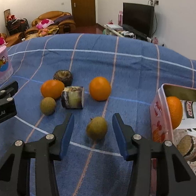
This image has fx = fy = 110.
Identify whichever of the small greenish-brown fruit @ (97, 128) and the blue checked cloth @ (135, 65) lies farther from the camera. the blue checked cloth
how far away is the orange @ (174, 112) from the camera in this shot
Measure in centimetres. about 10.5 centimetres
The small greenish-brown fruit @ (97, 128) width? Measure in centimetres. about 2.5 centimetres
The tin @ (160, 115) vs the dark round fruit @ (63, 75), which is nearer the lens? the tin
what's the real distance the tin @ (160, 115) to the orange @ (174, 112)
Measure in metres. about 0.020 metres
